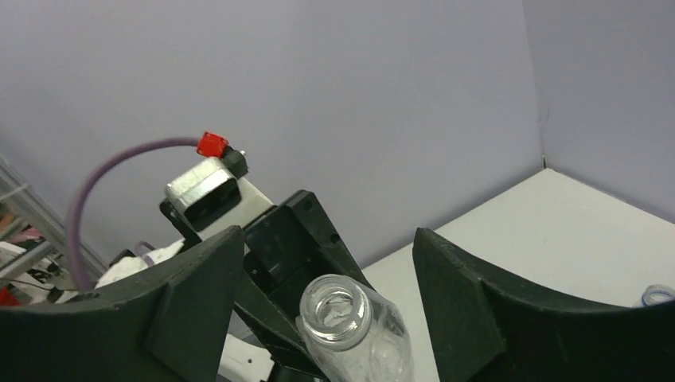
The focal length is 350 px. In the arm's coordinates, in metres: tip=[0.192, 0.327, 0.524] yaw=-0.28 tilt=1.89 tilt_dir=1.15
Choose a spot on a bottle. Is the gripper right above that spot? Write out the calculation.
Bottle: pixel (355, 334)
Spot straight below the gripper: (355, 285)
Offset right in the image: about -0.005 m
Offset up in the image: about -0.018 m
Image right, in the arm's axes = (cos(yaw), sin(yaw)) = (cos(-0.28), sin(-0.28)) = (0.961, -0.276)
Image up, in the arm's axes = (-sin(yaw), cos(yaw)) = (0.276, 0.961)
Move = offset right * image right + offset up * image up = -0.005 * (0.961, -0.276) + (-0.018) * (0.276, 0.961) = (-0.010, -0.016) m
Goal = tip + move = (0.192, 0.327) + (-0.010, -0.016) = (0.182, 0.311) m
Distance to move = sqrt((-0.010)^2 + (-0.016)^2) = 0.019 m
Lined up (within 0.02 m)? 0.019 < 0.02, so yes
